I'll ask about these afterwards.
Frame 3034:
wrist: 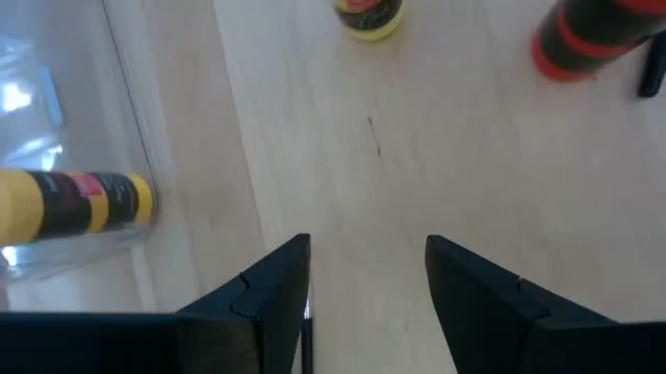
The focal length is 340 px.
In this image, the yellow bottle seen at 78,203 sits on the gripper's left.
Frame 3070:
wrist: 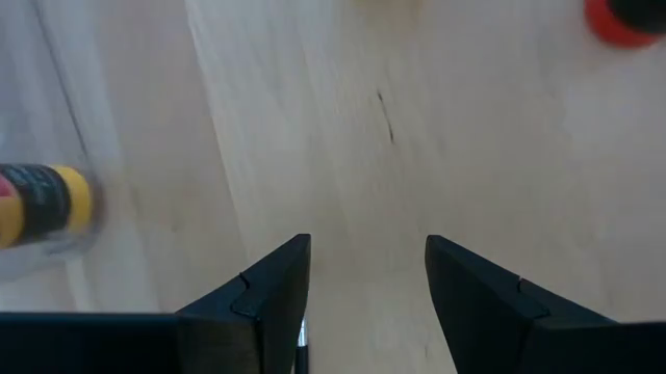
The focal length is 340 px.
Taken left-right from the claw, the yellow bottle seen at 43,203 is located 12.6cm left.
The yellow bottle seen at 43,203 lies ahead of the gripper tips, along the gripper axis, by 2.5cm.
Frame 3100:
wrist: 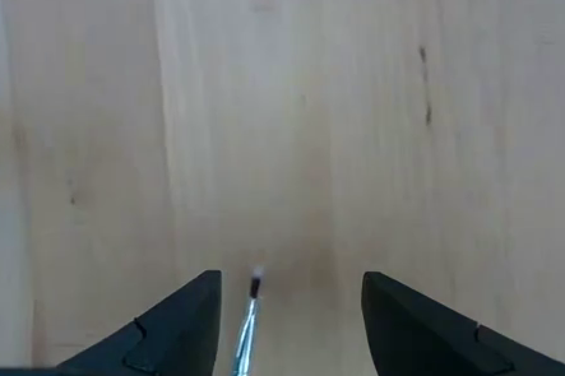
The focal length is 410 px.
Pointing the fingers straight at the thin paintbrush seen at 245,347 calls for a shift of 1.2cm left and 2.3cm down.
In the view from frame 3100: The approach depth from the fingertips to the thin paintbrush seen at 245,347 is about 0.6cm.
